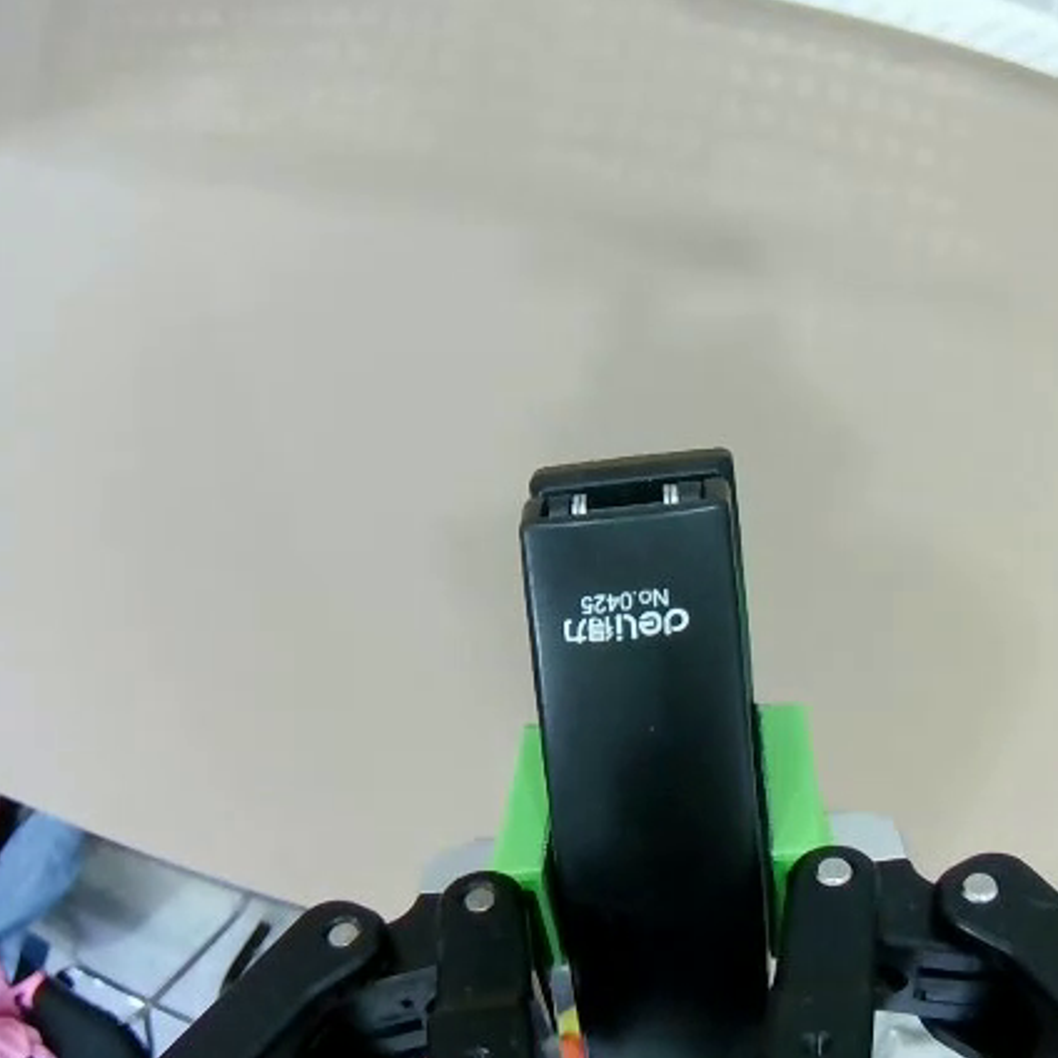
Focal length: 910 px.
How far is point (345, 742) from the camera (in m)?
0.390
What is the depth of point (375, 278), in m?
0.332
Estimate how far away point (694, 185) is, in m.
0.310
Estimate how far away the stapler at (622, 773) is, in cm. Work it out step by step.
Actual size ≈ 2.7 cm
Edges: (545, 779), (759, 765)
Size in the image = sqrt((759 - 545)^2 + (779 - 765)^2) = 214 px
Depth = focal length * actual size / size in the image = 910 * 2.7 / 214 = 11.5 cm
